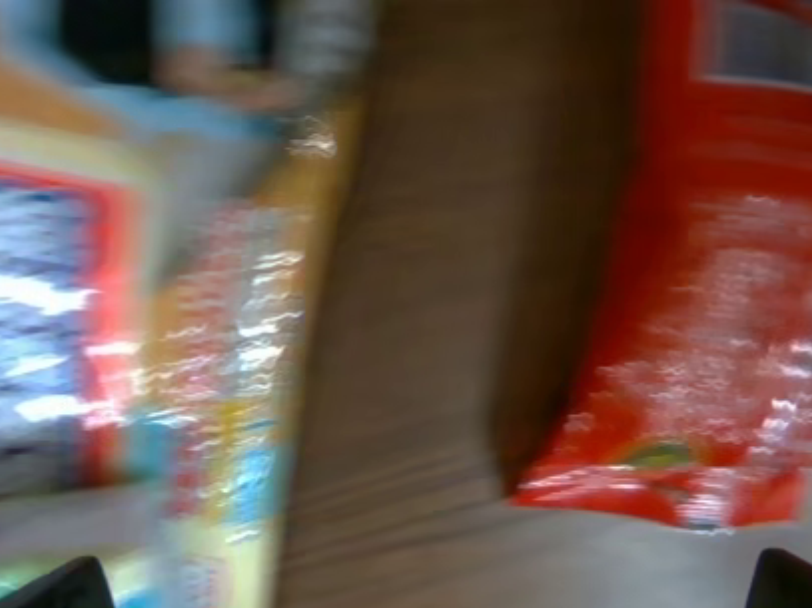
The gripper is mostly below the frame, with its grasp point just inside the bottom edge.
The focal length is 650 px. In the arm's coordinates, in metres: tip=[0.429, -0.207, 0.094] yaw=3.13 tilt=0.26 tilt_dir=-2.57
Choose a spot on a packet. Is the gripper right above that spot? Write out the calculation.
Packet: pixel (807, 96)
Spot straight below the gripper: (355, 369)
Error right in the image ≈ 0.109 m
Error up in the image ≈ 0.075 m
Image right, in the arm's axes = (cos(yaw), sin(yaw)) = (cos(3.13), sin(3.13)) = (-1.000, 0.012)
Image up, in the arm's axes = (-sin(yaw), cos(yaw)) = (-0.012, -1.000)
Move = error right × image right + error up × image up = 0.109 × (-1.000, 0.012) + 0.075 × (-0.012, -1.000) = (-0.110, -0.074) m
New position = tip + move = (0.429, -0.207) + (-0.110, -0.074) = (0.319, -0.281) m
Length of the move = √((-0.110)² + (-0.074)²) = 0.133 m
Lined up (within 0.02 m)? 0.133 ≥ 0.02, so no
